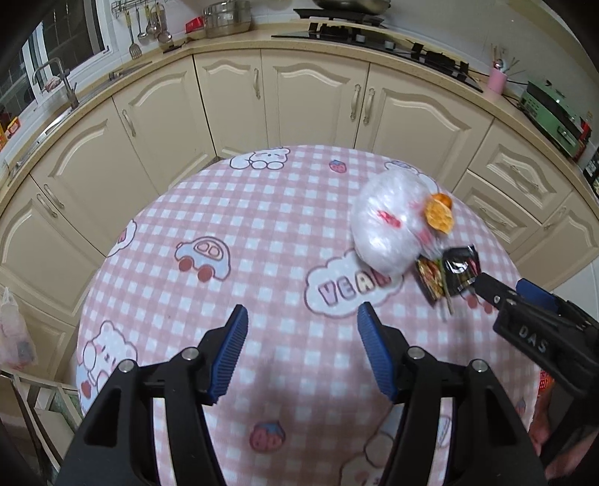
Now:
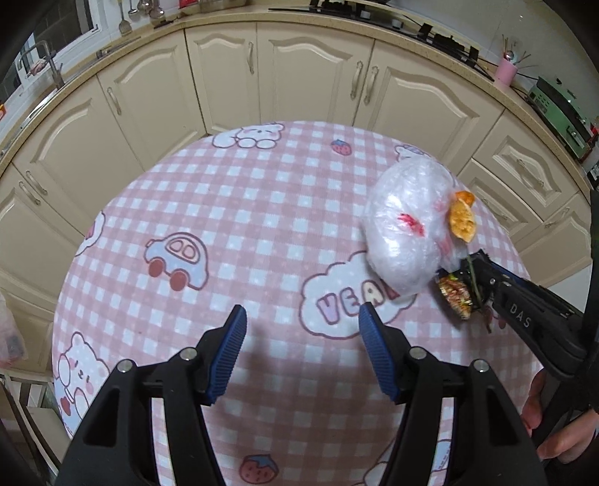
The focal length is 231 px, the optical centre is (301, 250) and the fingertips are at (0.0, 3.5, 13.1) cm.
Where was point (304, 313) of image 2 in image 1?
[308, 296]
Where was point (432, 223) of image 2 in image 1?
[408, 218]
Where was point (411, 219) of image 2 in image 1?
[387, 215]
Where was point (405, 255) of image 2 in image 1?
[384, 243]
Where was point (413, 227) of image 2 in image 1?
[389, 221]
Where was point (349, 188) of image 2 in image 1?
[344, 200]
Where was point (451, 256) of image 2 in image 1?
[431, 246]
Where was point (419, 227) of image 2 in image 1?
[395, 221]
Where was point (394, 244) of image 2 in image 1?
[373, 234]
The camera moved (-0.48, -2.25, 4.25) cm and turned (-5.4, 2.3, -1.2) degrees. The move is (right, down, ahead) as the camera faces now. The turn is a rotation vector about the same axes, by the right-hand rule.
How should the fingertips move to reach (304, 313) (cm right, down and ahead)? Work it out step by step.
Same point in image 1: (308, 296)
Lens distortion: small
With the camera's turn undone = (308, 296) rotated by (5.4, -2.3, 1.2) degrees = (298, 274)
Shift in y = 274 - 313 = -39 px
Pixels from centre = 274 - 250 = 24 px
Depth = (focal length × move down - pixels from centre × move ahead) / shift = (231 × (-2.25) - 24 × 4.25) / (-39) = (-519.75 - 102) / (-39) = -621.75 / (-39) = 15.9 cm
Right of the camera ≈ 0.2 cm
Down from the camera ≈ 4.5 cm
From the fingertips = (right, down, depth) - fingertips = (0.2, 4.5, 15.9) - (0.0, 3.5, 13.1) = (0.2, 1.0, 2.8) cm
Is that point where the fingertips would close? no
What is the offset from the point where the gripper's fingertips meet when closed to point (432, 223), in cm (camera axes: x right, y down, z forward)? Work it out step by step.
Same point in image 1: (408, 218)
Lens distortion: too large to triangulate
Depth ≈ 14.5 cm
Right of the camera ≈ 9.4 cm
Down from the camera ≈ -1.9 cm
From the fingertips = (right, down, depth) - fingertips = (9.4, -1.9, 14.5) - (0.0, 3.5, 13.1) = (9.4, -5.4, 1.4) cm
Is that point where the fingertips would close? no
